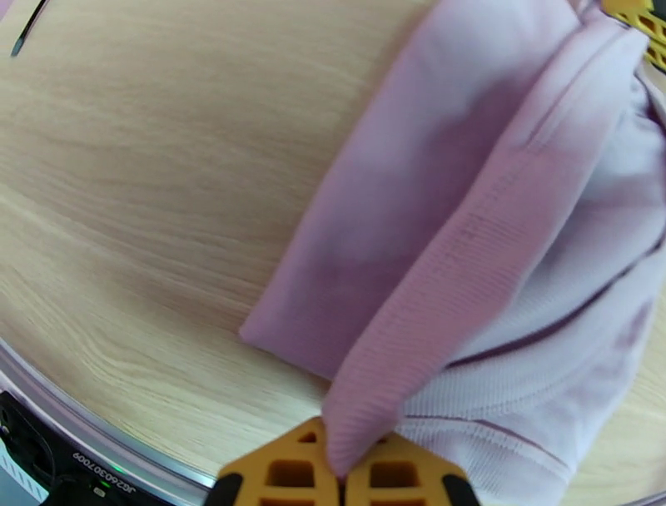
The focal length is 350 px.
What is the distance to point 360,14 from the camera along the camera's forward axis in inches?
4.84

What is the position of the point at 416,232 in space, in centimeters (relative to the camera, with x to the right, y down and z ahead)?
(3.0, -1.0, 13.2)

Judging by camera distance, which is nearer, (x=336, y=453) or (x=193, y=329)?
(x=336, y=453)

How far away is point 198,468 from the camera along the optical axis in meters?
0.139

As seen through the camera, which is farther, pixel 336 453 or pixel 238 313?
pixel 238 313

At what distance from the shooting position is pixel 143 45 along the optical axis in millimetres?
116

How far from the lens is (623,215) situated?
0.125 m

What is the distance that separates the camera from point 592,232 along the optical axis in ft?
0.415

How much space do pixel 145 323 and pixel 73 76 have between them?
13.1 centimetres

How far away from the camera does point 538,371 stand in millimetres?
134

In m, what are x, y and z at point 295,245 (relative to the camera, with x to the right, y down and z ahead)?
(-0.016, -0.005, 0.130)

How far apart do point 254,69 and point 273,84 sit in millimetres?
11

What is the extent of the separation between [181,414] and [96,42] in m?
0.188

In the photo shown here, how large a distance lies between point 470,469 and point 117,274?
18.3cm

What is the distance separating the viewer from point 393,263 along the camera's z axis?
0.435 feet

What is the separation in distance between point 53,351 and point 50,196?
79mm

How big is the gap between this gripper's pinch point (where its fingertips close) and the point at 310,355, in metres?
0.048

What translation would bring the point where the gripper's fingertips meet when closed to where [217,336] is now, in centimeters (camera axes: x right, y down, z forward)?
(-5.1, -1.7, 4.3)

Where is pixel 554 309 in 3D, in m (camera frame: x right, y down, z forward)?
(0.094, 0.022, 0.129)

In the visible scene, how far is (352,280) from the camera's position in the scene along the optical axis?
13.3cm

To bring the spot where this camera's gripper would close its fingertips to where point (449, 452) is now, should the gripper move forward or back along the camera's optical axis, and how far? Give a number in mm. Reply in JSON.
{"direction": "forward", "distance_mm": 43}

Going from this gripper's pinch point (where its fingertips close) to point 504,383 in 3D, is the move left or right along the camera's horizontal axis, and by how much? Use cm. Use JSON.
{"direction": "right", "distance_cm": 7.0}

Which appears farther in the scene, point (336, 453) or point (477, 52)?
point (477, 52)

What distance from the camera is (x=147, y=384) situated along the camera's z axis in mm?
133
